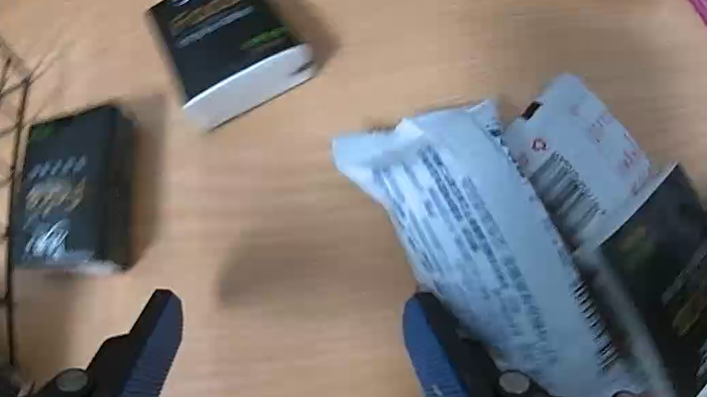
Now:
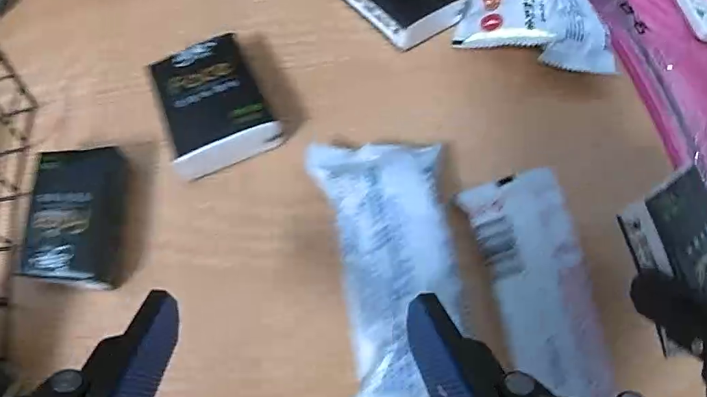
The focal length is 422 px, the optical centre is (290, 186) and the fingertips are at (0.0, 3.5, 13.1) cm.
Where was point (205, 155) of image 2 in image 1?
[222, 94]
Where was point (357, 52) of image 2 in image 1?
out of view
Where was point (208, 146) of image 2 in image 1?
[223, 83]
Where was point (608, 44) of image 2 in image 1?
out of view
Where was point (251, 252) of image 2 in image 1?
[285, 214]
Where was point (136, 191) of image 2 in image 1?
[144, 153]
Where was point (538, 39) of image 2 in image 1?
out of view
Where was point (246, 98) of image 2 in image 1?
[263, 25]
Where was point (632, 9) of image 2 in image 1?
out of view
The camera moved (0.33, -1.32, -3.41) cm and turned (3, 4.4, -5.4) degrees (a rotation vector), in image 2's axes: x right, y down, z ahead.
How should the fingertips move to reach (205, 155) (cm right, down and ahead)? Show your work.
In image 1: (222, 94)
Lens distortion: small
Corrected for the turn = (222, 94) rotated by (-3, -4.4, 5.4) degrees = (197, 108)
Shift in y = 108 - 155 = -47 px
Pixels from centre = 108 - 186 = -78 px
Depth = (focal length * move down - pixels from centre * move ahead) / shift = (422 * (-1.32) - (-78) * (-3.41)) / (-47) = (-557.04 - 265.98) / (-47) = -823.02 / (-47) = 17.5 cm
Right of the camera = (x - centre x) * depth / focal length = (205 - 290) * 17.5 / 422 = -3.5 cm
Down from the camera = (y - centre y) * depth / focal length = (155 - 186) * 17.5 / 422 = -1.3 cm
From the fingertips = (right, down, depth) - fingertips = (-3.5, -1.3, 17.5) - (0.0, 3.5, 13.1) = (-3.5, -4.8, 4.4) cm
Would closing now pinch that exact spot? no
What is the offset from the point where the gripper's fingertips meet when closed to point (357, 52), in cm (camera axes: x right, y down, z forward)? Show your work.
In image 1: out of view, so can't triangulate
Estimated depth ~ 21.0 cm
Right of the camera ~ 3.5 cm
Down from the camera ~ -7.0 cm
From the fingertips = (right, down, depth) - fingertips = (3.5, -7.0, 21.0) - (0.0, 3.5, 13.1) = (3.5, -10.5, 7.9) cm
Would closing now pinch that exact spot? no
